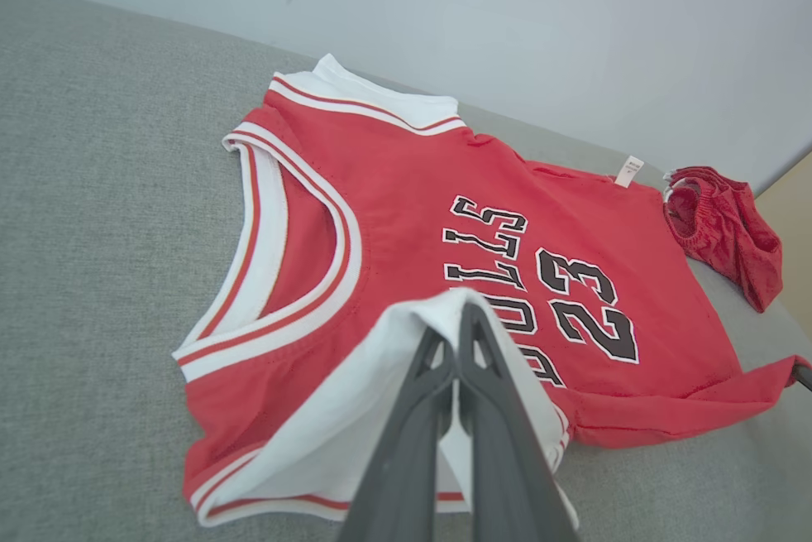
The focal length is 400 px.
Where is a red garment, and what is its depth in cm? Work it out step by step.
Pixel: (723, 234)
Edge pixels: (672, 182), (781, 271)
Size in the image = √((781 − 672)² + (271 − 182)²) = 141 px
Physical size ≈ 15.1 cm
Distance = focal length × physical size ÷ size in the image = 400 × 15.1 ÷ 141 = 42.8 cm
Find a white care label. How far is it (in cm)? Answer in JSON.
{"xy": [623, 179], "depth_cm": 41.6}
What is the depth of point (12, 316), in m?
0.140
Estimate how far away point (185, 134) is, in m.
0.222
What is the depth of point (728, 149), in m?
0.885
